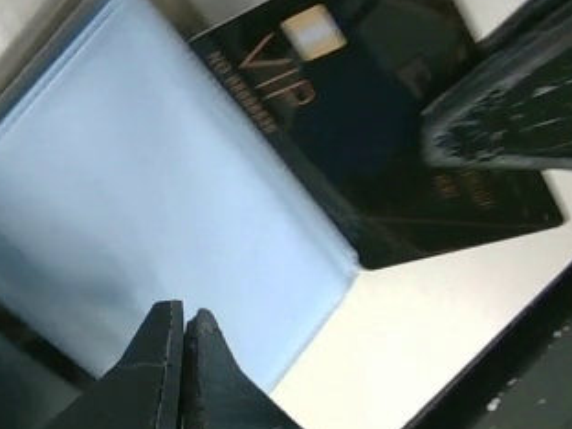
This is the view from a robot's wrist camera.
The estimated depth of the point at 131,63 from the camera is 15 cm.
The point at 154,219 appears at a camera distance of 15 cm.
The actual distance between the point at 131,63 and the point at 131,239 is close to 4 cm.
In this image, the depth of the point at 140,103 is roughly 15 cm.
